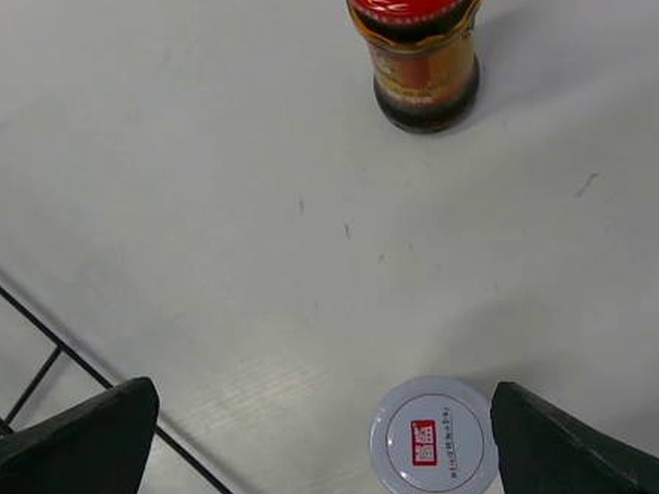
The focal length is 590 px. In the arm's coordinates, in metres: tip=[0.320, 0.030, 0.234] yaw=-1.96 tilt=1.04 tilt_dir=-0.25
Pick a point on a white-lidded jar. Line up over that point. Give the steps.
White-lidded jar: pixel (435, 444)
Spot straight below the gripper: (399, 400)
Error right in the picture: about 0.017 m
Error up in the picture: about -0.020 m
Picture right, in the arm's axes = (cos(yaw), sin(yaw)) = (cos(-1.96), sin(-1.96)) = (-0.379, -0.925)
Picture up, in the arm's axes = (-sin(yaw), cos(yaw)) = (0.925, -0.379)
Move = error right * picture right + error up * picture up = 0.017 * (-0.379, -0.925) + (-0.020) * (0.925, -0.379) = (-0.025, -0.008) m
Target = tip + move = (0.320, 0.030) + (-0.025, -0.008) = (0.295, 0.022) m
Length of the move = sqrt((-0.025)^2 + (-0.008)^2) = 0.026 m
Already lined up (within 0.02 m)? 0.026 >= 0.02, so no
